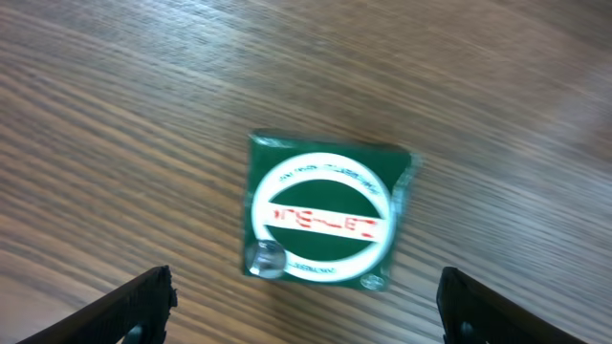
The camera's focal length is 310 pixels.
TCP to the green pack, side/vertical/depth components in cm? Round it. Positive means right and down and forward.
[1, 0, 4]

